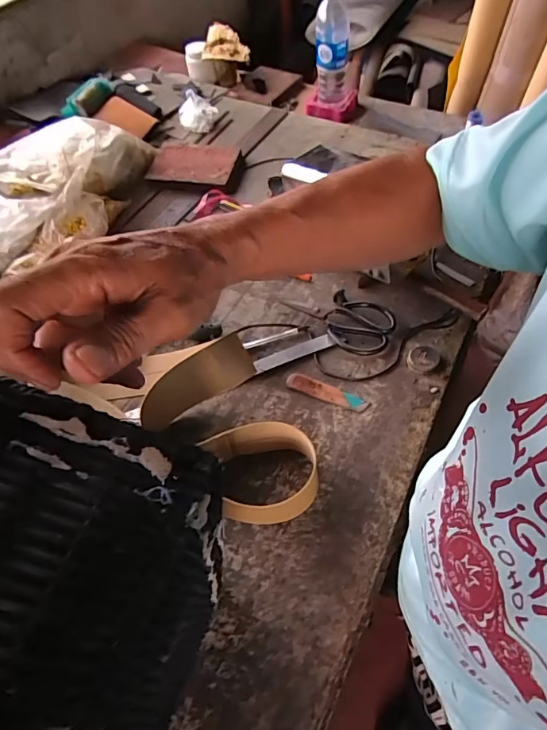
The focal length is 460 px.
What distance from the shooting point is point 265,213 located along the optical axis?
0.298 meters

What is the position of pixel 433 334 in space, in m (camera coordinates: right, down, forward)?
(0.272, -0.048, 0.750)

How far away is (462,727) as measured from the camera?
421 mm

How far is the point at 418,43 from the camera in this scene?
6.325 ft

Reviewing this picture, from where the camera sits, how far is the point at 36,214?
3.054 ft

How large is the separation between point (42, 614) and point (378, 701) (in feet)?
4.019

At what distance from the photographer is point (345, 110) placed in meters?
1.246

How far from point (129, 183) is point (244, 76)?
56.6cm

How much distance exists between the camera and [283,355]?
75.3 centimetres

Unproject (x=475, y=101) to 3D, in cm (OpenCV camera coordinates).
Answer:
(72.6, -92.6, 161.2)

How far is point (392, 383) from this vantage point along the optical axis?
0.708 m

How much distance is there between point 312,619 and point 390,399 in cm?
32.8

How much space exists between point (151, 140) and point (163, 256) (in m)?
1.105

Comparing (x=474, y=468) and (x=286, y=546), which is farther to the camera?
(x=286, y=546)

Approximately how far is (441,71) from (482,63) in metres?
0.338

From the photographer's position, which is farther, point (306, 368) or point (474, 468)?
point (306, 368)

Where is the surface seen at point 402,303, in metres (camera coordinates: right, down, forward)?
(0.235, -0.107, 0.802)

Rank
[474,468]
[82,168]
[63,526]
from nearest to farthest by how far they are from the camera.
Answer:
[63,526], [474,468], [82,168]

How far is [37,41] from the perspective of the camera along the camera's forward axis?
1.395 meters

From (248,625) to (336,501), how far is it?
0.182 metres

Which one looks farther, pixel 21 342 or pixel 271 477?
pixel 271 477

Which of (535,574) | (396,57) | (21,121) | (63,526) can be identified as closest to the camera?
(63,526)

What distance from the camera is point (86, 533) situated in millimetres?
187
